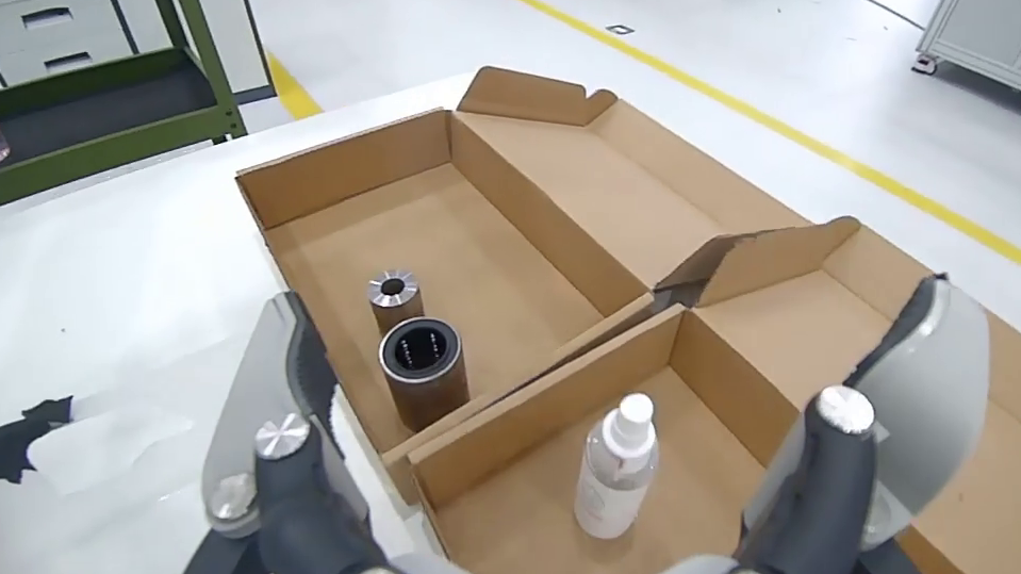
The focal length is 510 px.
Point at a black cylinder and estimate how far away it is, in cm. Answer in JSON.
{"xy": [422, 373], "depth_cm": 31.1}
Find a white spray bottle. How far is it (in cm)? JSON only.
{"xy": [614, 468], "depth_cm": 24.9}
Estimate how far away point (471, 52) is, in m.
2.13
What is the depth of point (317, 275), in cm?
44.8
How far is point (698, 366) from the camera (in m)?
0.38
